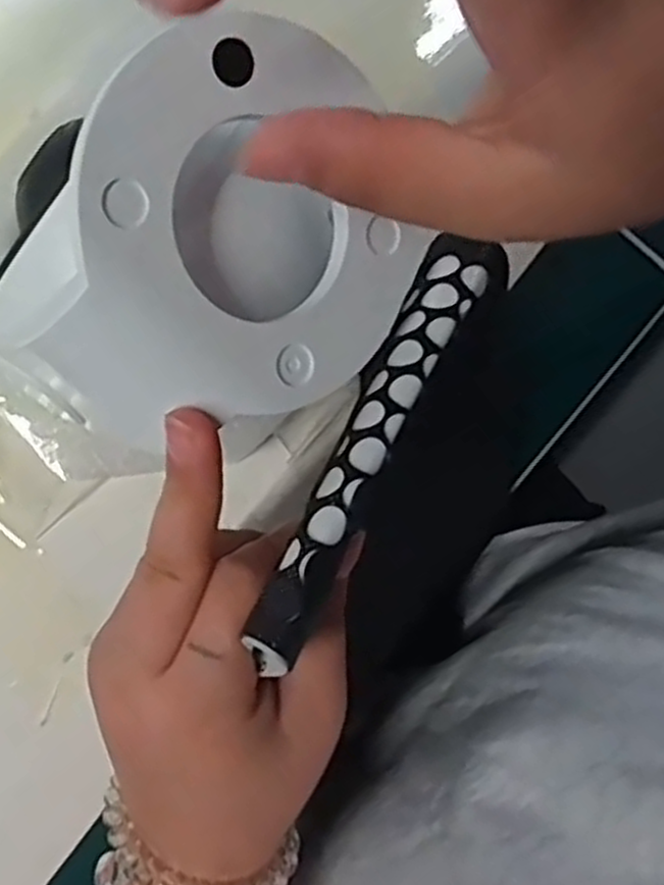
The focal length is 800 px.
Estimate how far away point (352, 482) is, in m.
0.21
